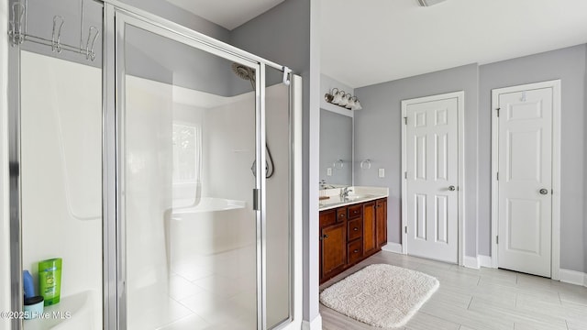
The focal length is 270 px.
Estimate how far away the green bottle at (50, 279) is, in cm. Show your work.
Edge pixels: (49, 258), (49, 306)
Real span ≈ 22.3 cm
Span in the image = 306 - 258 = 48 px
Depth = focal length * real span / span in the image = 270 * 22.3 / 48 = 125.4 cm
